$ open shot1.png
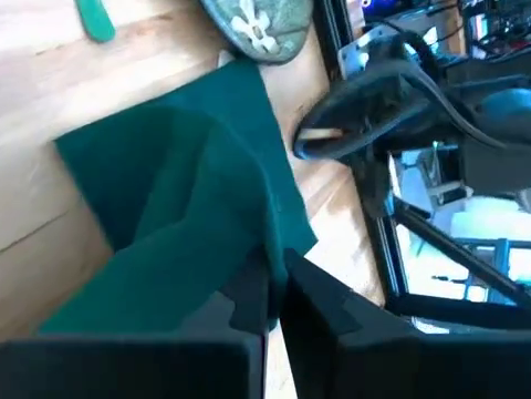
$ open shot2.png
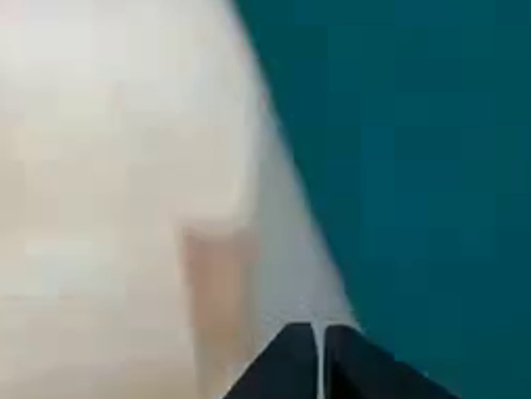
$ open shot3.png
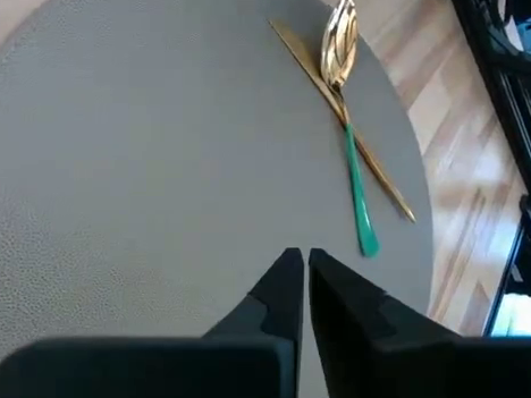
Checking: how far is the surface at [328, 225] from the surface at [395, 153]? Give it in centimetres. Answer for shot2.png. roughly 2.6 cm
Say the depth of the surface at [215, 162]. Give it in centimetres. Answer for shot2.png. Depth: 17.7 cm.
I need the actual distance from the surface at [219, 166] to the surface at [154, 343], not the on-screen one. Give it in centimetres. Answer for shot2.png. roughly 4.8 cm
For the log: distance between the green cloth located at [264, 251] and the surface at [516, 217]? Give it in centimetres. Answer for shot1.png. I get 440.6 cm.
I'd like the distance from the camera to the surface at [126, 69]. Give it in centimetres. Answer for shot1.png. Depth: 26.0 cm.
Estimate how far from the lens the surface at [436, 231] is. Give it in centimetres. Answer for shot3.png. It's about 38.9 cm away.
